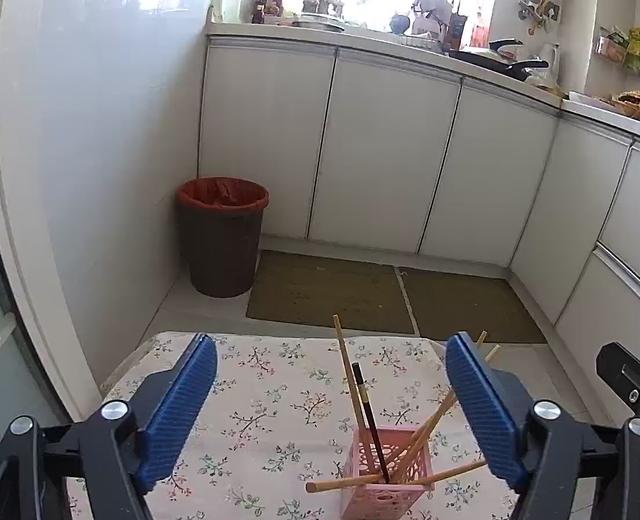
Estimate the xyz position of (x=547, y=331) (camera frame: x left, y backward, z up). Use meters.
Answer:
(-0.774, -1.031, -0.253)

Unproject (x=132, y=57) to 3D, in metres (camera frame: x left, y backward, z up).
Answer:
(0.373, -0.548, 0.392)

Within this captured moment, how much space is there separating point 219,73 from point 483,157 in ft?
2.94

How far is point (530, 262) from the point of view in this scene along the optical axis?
45.22 inches

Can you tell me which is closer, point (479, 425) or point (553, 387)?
point (479, 425)

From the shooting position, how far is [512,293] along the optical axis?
1.26m

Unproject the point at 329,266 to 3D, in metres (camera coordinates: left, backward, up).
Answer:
(-0.033, -1.264, -0.021)

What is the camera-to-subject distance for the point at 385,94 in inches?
38.85

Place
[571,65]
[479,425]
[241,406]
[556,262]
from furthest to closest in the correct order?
[571,65], [556,262], [241,406], [479,425]

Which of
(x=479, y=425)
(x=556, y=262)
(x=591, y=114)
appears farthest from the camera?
(x=556, y=262)

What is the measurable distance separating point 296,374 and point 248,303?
0.57 m

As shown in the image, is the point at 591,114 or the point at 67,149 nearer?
the point at 67,149

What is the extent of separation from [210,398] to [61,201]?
37.9 cm

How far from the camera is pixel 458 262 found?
129.6 cm

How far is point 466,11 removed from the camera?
51.44 inches

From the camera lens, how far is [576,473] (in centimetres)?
4.9

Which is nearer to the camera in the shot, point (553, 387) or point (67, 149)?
point (67, 149)

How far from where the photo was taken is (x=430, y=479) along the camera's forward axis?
0.27 meters

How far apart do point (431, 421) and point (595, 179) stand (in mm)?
948

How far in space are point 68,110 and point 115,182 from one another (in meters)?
0.22

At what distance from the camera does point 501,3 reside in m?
1.20

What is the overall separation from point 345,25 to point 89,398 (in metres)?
1.59

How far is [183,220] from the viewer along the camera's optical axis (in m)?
0.96
